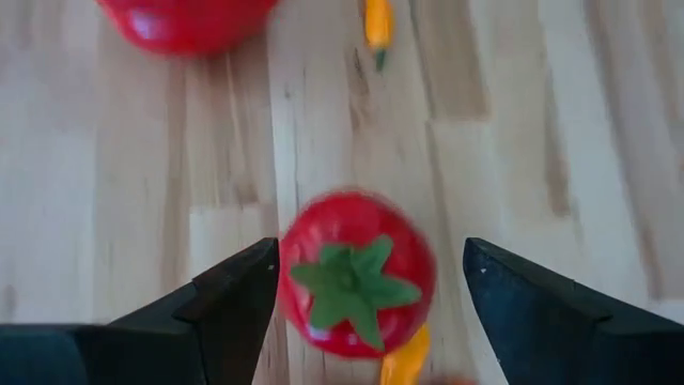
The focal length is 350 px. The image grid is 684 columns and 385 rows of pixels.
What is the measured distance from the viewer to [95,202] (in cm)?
16.7

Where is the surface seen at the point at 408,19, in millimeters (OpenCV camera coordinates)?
(40, -108, 212)

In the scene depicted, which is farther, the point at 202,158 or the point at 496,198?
the point at 496,198

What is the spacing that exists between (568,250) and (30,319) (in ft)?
0.917

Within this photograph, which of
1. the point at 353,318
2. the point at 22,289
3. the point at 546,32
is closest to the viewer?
the point at 353,318

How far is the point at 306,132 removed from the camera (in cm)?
19.0

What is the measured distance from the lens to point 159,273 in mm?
166

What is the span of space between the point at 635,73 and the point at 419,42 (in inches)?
6.12

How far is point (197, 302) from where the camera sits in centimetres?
6.4

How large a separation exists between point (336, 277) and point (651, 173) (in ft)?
0.762

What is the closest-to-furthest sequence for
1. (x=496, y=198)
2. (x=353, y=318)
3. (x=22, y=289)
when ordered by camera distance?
(x=353, y=318) < (x=22, y=289) < (x=496, y=198)

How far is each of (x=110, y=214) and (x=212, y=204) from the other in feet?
0.156

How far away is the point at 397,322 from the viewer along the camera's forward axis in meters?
0.122

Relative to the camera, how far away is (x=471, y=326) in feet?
0.613

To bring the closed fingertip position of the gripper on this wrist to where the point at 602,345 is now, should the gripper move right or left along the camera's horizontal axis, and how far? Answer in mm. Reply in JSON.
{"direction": "right", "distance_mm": 33}

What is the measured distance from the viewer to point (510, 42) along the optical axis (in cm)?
22.2

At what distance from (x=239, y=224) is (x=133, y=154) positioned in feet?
0.209

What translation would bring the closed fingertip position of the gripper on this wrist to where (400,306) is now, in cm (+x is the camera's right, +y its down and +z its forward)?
(0.9, 1.9, 1.0)

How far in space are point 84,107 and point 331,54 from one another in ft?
0.433

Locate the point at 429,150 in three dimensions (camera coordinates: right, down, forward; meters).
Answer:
(0.049, -0.026, 0.200)

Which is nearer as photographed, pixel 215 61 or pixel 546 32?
pixel 215 61

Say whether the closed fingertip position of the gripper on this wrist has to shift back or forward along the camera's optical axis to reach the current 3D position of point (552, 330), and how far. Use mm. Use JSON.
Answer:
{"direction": "back", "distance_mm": 41}

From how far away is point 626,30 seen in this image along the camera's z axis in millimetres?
239

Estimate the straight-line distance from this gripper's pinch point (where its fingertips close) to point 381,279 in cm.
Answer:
1.4

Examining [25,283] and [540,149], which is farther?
[540,149]

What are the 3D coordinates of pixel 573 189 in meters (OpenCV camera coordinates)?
(0.141, -0.004, 0.211)

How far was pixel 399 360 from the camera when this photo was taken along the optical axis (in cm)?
16.9
